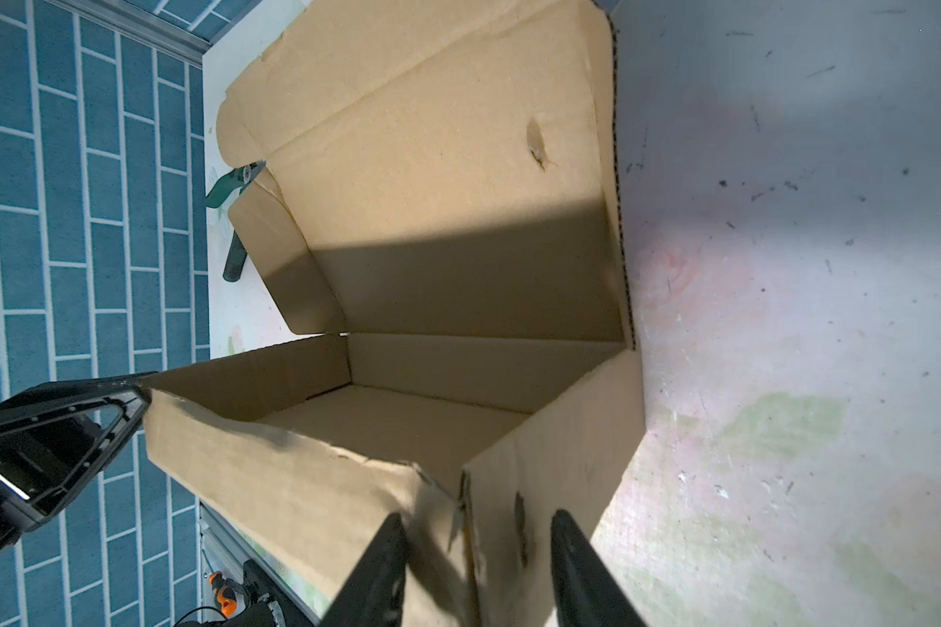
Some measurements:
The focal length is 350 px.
1. Is the box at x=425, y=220 sitting left or right of the fingertips?
[A] left [B] right
A
2. How far away along the pointing direction is the box from the gripper fingertips?
[A] 105 millimetres [B] 162 millimetres
B
